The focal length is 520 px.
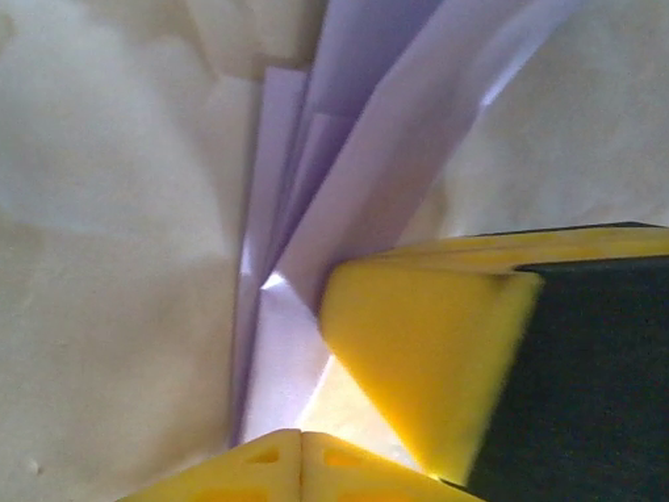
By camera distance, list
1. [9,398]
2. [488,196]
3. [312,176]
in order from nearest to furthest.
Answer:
[9,398] < [312,176] < [488,196]

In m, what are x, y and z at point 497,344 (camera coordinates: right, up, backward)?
(0.022, -0.013, -0.072)

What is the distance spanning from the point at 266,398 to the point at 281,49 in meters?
0.064

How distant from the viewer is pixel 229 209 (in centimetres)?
8.4

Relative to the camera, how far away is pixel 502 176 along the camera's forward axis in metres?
0.125

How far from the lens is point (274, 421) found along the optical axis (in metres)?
0.103

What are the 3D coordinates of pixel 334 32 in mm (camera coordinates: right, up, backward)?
(0, 36, -87)

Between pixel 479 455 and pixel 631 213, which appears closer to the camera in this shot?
pixel 479 455

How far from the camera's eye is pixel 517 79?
119 mm

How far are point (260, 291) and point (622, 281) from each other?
0.183 ft

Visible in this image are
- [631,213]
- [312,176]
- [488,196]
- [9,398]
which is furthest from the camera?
[631,213]

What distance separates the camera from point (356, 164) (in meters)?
0.098

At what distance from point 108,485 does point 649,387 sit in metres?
0.084

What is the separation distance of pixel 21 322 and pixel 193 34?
0.048 m

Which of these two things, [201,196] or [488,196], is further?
[488,196]

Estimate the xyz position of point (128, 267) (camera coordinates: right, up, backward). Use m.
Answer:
(-0.031, -0.002, -0.076)

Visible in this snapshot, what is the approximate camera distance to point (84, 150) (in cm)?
6.8

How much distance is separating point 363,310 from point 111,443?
0.158ft

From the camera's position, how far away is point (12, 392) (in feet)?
0.231

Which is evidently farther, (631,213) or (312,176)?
(631,213)

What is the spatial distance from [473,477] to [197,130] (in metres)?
0.065

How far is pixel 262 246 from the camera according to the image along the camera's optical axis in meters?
0.090

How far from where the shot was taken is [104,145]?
70 mm
